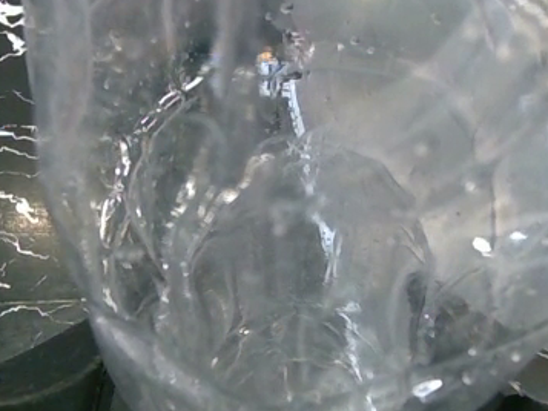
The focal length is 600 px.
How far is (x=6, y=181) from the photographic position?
47.1 centimetres

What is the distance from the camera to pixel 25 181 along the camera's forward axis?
0.477 metres

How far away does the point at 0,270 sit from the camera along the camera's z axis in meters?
0.438

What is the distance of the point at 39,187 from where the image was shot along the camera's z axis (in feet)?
1.567
